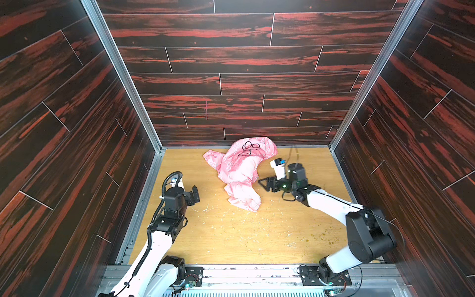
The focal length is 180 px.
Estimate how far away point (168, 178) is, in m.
0.583
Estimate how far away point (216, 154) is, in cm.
114.1
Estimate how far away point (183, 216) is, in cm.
64.5
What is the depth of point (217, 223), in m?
0.903
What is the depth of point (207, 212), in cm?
94.2
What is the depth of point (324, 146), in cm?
124.7
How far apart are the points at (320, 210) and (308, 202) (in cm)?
5.2
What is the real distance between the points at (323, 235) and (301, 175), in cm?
37.8
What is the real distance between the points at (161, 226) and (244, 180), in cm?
49.1
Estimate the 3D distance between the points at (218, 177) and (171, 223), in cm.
48.5
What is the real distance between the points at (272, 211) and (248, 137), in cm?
49.5
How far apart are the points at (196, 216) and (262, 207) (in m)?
0.348
